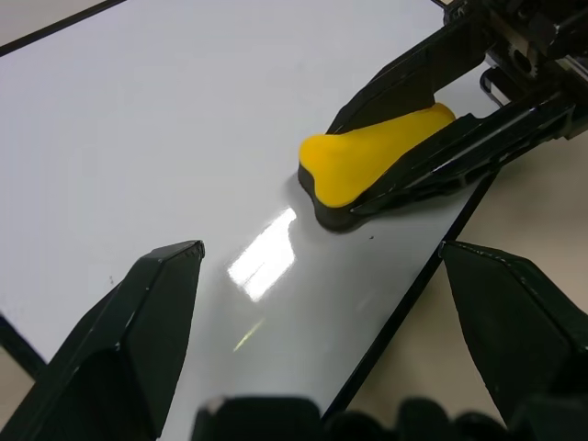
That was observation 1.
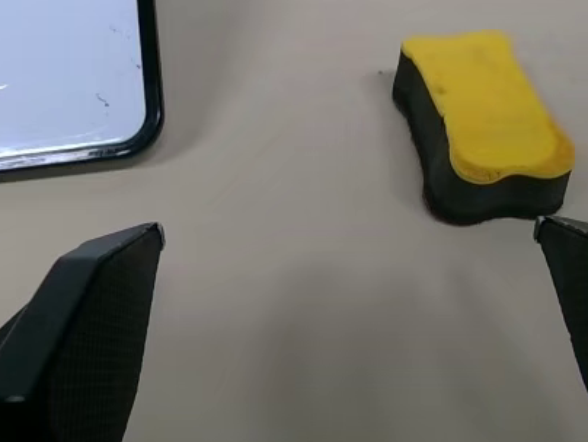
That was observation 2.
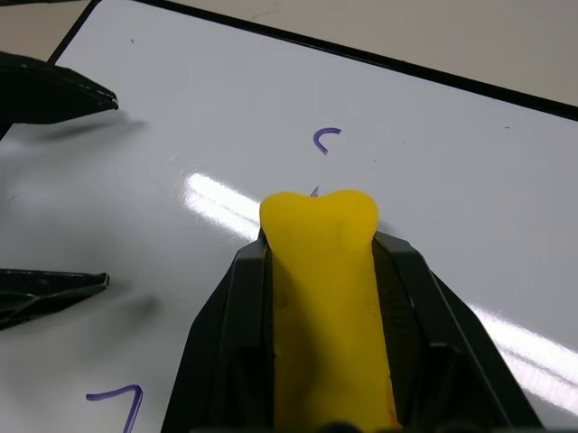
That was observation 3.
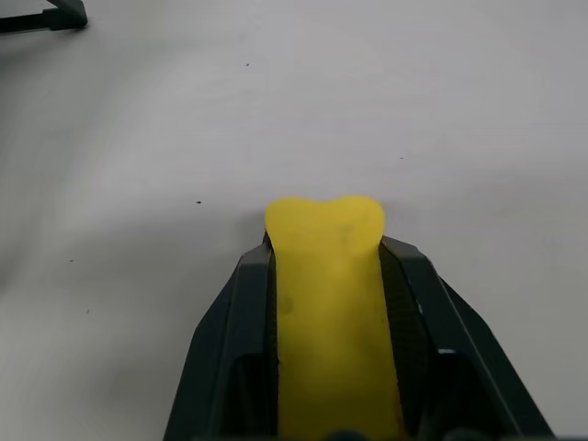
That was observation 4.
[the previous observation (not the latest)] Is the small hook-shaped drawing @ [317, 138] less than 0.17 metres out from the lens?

Yes

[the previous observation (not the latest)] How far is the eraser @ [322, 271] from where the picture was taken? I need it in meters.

Close to 0.091 metres.

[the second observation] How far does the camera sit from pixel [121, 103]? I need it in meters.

0.171 metres from the camera.

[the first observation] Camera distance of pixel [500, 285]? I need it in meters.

It's roughly 0.075 metres from the lens.

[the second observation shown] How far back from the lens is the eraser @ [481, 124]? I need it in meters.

About 0.156 metres.

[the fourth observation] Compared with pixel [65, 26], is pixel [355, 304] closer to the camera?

Yes

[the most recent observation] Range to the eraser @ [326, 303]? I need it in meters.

I'd say 0.088 metres.

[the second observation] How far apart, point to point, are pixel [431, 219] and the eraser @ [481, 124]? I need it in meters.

Roughly 0.030 metres in a straight line.

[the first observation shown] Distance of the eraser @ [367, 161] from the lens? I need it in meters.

Its depth is about 0.136 metres.

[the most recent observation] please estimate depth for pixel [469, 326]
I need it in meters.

I'd say 0.065 metres.

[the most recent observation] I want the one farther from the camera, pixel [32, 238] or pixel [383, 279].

Pixel [32, 238].

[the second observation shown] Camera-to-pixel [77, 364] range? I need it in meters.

Its depth is about 0.067 metres.

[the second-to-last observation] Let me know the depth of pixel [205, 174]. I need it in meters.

It's 0.140 metres away.

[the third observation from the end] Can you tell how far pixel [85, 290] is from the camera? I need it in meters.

About 0.071 metres from the camera.

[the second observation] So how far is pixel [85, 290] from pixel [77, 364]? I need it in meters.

It's about 0.009 metres.

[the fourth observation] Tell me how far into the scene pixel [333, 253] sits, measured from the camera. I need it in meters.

0.093 metres.

